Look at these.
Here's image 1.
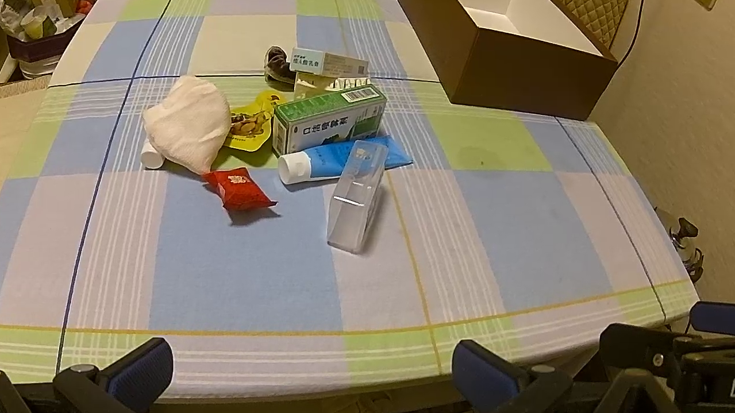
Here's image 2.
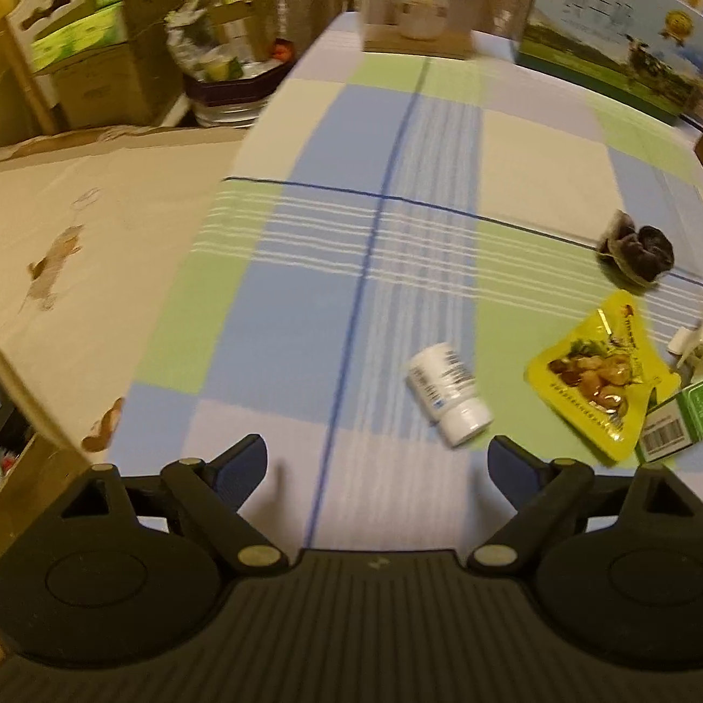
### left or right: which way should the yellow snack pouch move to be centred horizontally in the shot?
left

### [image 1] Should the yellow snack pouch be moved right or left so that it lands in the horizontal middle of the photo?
right

